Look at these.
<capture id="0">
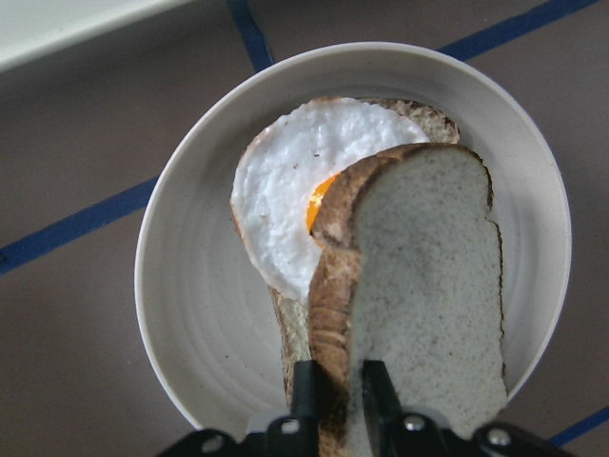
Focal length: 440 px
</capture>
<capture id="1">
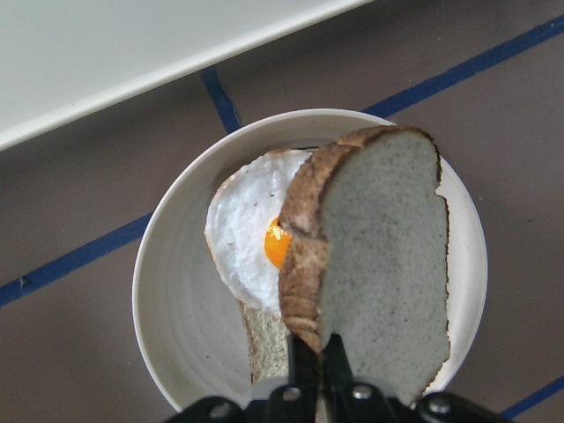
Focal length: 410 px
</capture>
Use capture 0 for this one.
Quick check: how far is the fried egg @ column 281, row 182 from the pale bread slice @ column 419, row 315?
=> around 7.3 centimeters
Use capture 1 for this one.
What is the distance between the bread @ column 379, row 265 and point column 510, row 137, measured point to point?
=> around 16.4 centimeters
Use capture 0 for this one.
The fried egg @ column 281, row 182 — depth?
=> around 17.6 centimeters
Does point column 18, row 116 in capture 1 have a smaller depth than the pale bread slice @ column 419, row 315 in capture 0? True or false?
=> false
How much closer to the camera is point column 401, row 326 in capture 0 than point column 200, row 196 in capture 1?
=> 5.9 centimeters
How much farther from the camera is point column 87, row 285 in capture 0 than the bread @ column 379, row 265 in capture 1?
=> 4.4 centimeters
